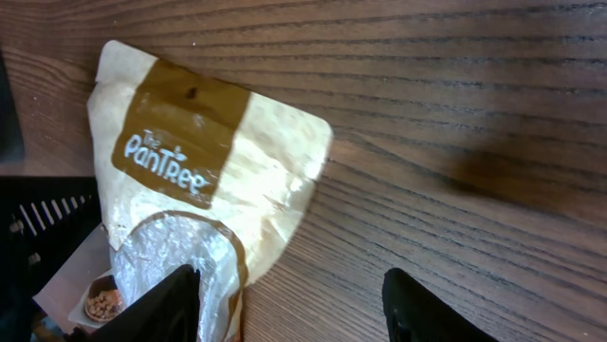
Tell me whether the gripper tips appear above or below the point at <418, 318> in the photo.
above
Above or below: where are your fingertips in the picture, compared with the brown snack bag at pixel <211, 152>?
below
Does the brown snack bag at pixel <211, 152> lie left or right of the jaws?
left
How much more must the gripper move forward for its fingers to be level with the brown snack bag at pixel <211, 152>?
about 2.8 in
